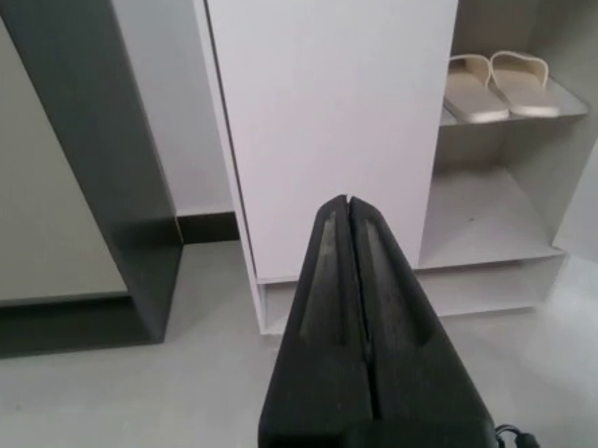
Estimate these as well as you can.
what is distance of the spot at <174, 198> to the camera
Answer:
Approximately 0.869 m
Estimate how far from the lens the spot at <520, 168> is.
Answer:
Approximately 0.768 m
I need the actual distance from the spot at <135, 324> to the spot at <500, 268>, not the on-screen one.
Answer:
Approximately 0.626 m
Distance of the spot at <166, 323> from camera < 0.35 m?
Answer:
No
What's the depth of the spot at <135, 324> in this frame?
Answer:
Approximately 0.721 m
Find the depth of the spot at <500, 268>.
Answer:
Approximately 0.756 m
